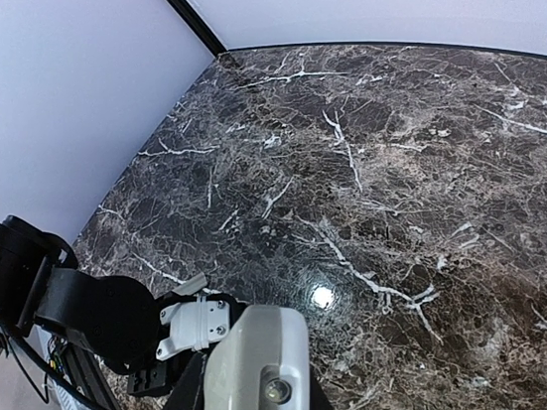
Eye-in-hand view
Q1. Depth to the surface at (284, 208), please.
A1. 44.2 cm

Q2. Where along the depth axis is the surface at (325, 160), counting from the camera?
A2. 45.1 cm

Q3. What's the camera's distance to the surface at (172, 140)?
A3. 70.9 cm

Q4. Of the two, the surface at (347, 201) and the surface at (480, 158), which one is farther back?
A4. The surface at (347, 201)

